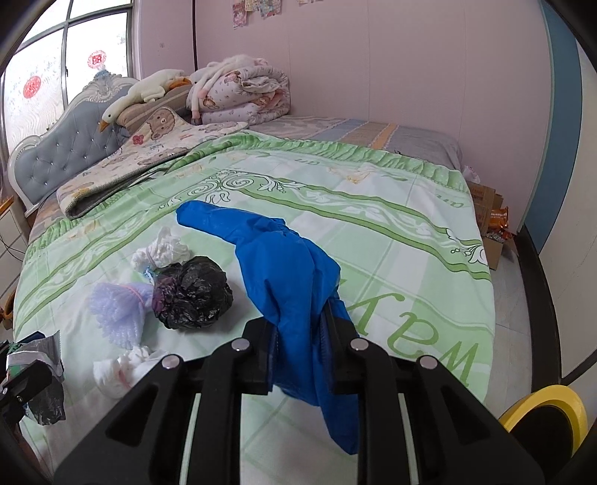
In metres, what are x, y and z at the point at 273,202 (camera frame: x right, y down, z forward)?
(-0.047, -0.071, 0.400)

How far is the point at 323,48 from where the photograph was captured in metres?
1.137

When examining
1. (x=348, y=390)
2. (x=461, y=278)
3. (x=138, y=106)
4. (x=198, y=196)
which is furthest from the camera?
(x=138, y=106)

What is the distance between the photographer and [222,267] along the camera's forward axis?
0.267 meters

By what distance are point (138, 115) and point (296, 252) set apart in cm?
163.4

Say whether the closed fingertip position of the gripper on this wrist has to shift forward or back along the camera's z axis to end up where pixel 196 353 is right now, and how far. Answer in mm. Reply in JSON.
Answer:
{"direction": "forward", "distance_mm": 45}

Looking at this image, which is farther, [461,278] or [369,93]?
[369,93]

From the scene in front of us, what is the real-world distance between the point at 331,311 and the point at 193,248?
0.260 metres

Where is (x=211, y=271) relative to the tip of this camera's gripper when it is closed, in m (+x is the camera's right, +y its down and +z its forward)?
(-0.078, -0.011, 0.058)

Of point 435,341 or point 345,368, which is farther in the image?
point 435,341

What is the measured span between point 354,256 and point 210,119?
145.1 cm

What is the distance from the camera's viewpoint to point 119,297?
0.161 metres

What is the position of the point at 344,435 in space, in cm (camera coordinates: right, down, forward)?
(2.0, 8.8, 7.5)

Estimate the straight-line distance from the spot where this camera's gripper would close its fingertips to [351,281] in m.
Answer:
0.124

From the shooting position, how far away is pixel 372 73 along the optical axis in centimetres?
109.9

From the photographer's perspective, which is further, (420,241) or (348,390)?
(420,241)

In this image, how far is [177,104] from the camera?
1214 mm

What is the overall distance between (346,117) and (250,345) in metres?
1.618

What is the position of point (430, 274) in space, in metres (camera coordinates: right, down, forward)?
(0.159, 0.039, 0.246)

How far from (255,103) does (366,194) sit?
1185 mm

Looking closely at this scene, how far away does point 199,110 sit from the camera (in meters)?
1.254

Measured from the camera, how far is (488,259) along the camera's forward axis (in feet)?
3.102

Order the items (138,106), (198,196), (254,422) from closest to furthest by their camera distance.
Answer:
(254,422)
(198,196)
(138,106)

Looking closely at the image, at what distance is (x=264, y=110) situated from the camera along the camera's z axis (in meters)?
1.304

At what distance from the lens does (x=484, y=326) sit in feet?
0.581

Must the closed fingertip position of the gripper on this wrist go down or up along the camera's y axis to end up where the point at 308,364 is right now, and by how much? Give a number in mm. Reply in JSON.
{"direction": "down", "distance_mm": 19}

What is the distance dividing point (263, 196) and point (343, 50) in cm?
139.0
